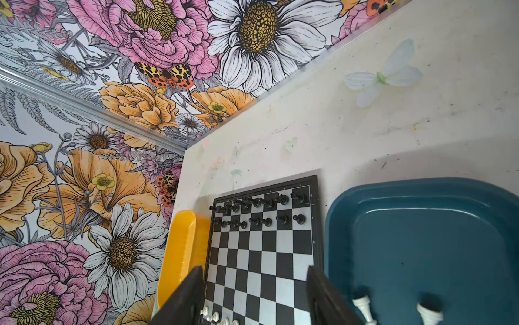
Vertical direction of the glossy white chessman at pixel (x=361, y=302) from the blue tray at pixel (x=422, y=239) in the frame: down
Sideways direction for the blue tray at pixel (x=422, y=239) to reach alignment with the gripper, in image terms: left.
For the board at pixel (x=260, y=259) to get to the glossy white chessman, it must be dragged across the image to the right.
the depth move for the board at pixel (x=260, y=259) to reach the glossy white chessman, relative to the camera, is closer
